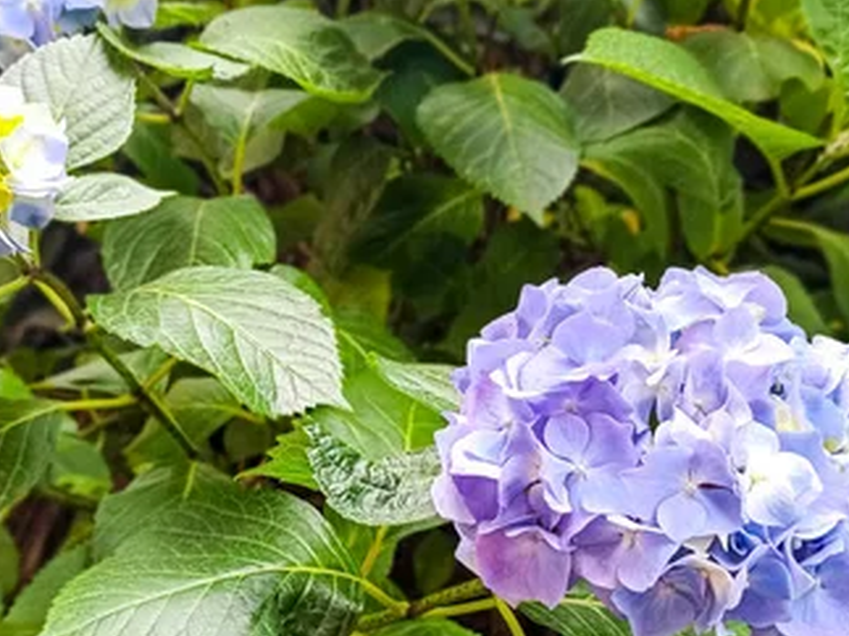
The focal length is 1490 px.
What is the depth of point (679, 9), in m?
0.830
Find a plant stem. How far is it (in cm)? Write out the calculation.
Position in the image: (106, 350)
Edge pixels: (35, 269), (190, 450)
Span in pixels = √((190 − 35)² + (450 − 269)²) = 238 px
True span ≈ 9.6 cm
Distance from the camera = focal length × true span / span in pixels = 1490 × 9.6 / 238 = 60.1 cm
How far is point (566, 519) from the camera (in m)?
0.461
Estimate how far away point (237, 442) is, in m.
0.749
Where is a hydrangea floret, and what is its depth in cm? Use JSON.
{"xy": [682, 463], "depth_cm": 45.6}
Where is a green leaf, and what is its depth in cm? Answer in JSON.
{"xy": [208, 592], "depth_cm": 51.6}
